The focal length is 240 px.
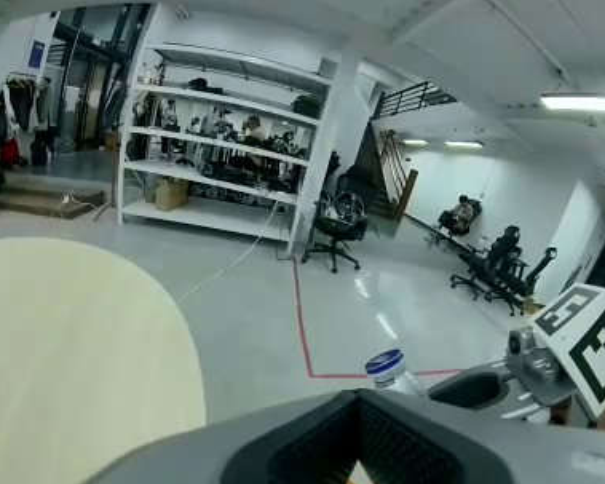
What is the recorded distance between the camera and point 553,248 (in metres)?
2.146

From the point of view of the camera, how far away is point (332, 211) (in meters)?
2.387

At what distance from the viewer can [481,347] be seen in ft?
5.421

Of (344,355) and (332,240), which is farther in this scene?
(332,240)

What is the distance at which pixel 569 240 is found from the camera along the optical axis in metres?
2.487

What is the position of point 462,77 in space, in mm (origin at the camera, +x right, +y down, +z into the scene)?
(1936, -2253, 2461)

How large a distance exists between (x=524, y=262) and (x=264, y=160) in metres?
4.272

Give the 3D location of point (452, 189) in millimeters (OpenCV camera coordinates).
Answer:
(3279, -1283, 4725)

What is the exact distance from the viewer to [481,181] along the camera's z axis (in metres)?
4.025

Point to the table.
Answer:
(39, 334)

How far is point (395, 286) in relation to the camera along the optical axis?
8.059 feet

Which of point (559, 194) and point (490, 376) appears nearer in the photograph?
point (490, 376)

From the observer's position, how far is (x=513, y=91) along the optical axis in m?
2.100

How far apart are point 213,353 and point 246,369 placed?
20.5 centimetres

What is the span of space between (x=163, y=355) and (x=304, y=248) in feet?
8.516

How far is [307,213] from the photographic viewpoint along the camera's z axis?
2.829 metres

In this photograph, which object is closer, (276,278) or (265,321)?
(265,321)

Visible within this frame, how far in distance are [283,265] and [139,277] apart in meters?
1.886
